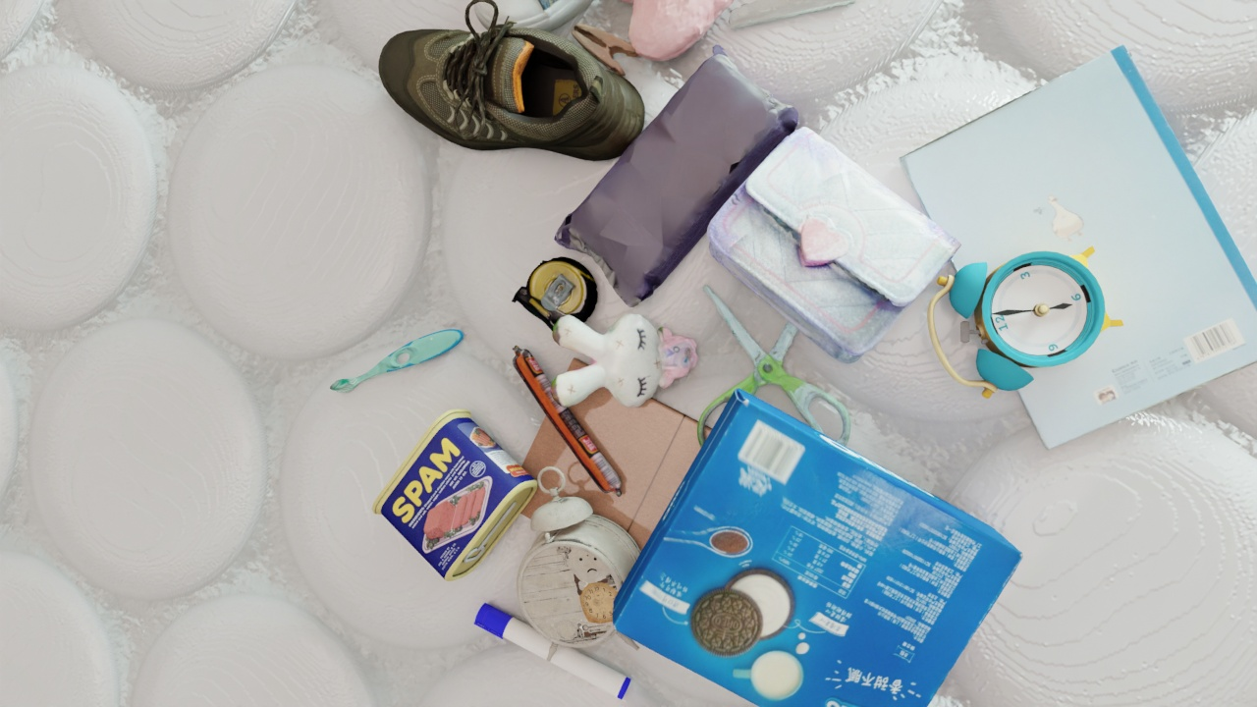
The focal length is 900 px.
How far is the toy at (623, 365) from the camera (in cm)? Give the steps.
Edge pixels: (558, 344), (695, 342)
Physical size ≈ 11.1 cm
Size in the image = √((695 − 558)² + (344 − 342)²) = 137 px
Depth = focal length × physical size ÷ size in the image = 900 × 11.1 ÷ 137 = 72.9 cm
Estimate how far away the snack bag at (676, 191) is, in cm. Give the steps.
Edge pixels: (767, 93), (606, 277)
Physical size ≈ 19.7 cm
Size in the image = √((767 − 606)² + (277 − 93)²) = 244 px
Depth = focal length × physical size ÷ size in the image = 900 × 19.7 ÷ 244 = 72.7 cm
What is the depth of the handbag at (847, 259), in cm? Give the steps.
Edge pixels: (747, 177), (903, 309)
Physical size ≈ 15.7 cm
Size in the image = √((903 − 747)² + (309 − 177)²) = 204 px
Depth = focal length × physical size ÷ size in the image = 900 × 15.7 ÷ 204 = 69.3 cm
